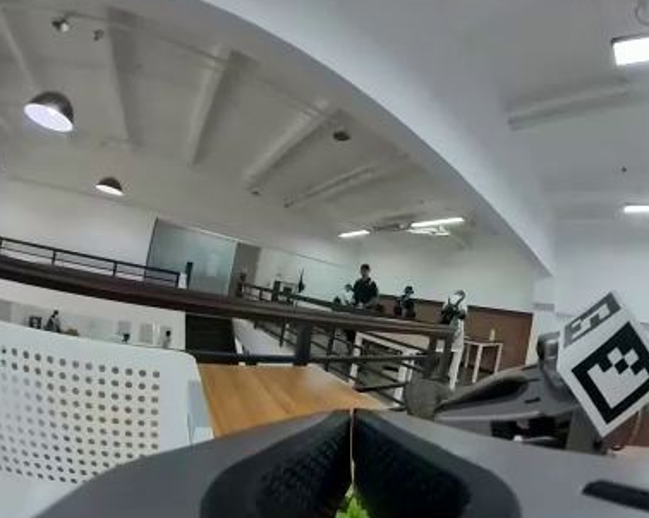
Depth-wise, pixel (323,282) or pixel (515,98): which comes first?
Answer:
Pixel (515,98).
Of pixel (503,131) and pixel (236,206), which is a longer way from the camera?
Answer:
Pixel (236,206).
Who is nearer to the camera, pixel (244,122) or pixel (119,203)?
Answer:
Pixel (244,122).
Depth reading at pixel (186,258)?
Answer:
5.83 meters.
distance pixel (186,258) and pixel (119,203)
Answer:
2.00 meters.
